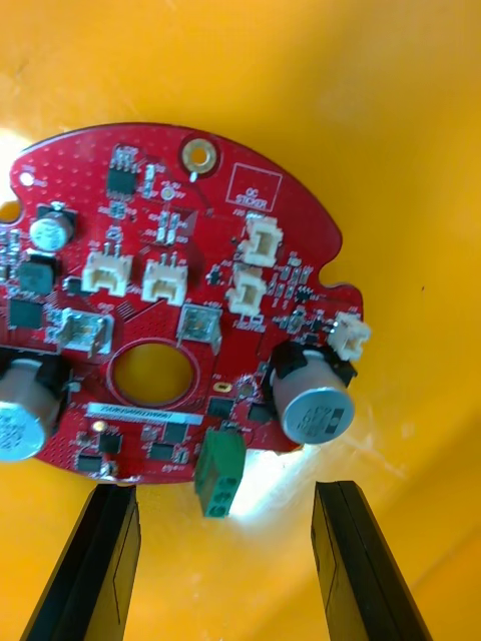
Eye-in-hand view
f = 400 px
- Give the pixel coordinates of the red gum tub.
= Not visible
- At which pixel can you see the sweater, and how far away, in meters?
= No sweater in this image
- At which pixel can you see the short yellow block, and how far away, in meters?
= Not in view
- what is distance between the point at <85, 113> and the small green block @ <219, 481>
(Unit: meters)
= 0.09
